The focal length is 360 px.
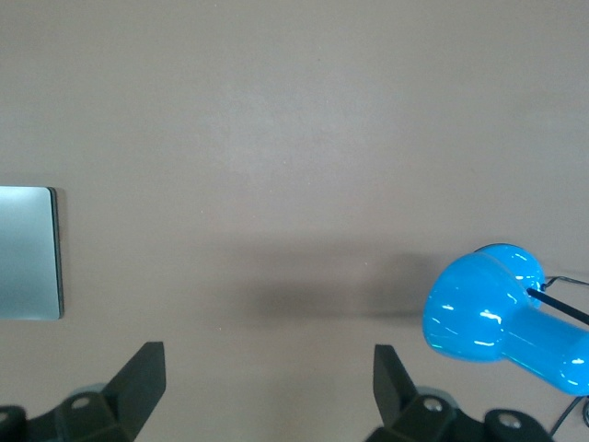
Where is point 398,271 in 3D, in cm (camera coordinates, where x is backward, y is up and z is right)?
(-56.5, -7.7, 16.1)

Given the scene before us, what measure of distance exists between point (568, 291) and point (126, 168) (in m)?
0.726

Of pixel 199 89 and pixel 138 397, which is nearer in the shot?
pixel 138 397

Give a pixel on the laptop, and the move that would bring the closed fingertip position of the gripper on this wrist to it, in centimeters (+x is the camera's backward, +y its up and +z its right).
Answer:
(28, 253), offset (-38.6, 1.1, -40.8)

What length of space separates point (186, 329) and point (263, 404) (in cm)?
18.1

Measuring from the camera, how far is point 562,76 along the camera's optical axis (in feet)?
1.730

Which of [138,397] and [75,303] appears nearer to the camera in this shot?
[138,397]

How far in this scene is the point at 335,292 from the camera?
0.569 meters

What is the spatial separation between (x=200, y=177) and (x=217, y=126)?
0.266ft

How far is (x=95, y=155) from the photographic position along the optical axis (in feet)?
1.775

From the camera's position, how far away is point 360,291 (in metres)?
0.569

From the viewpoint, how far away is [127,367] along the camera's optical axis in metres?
0.125

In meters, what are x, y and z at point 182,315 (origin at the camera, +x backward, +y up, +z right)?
(-0.573, -0.150, -0.184)

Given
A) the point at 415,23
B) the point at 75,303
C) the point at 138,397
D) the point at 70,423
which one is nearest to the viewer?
the point at 70,423

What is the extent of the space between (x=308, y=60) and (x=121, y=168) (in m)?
0.326

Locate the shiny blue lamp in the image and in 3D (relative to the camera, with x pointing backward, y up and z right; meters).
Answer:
(492, 314), at (-0.328, -0.085, 0.182)

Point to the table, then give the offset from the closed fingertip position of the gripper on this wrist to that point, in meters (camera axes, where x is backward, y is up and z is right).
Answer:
[276,121], offset (-0.372, 0.212, -0.020)

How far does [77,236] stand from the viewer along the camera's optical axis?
55.6cm

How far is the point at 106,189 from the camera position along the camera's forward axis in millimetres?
547

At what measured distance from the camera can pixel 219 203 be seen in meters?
0.550
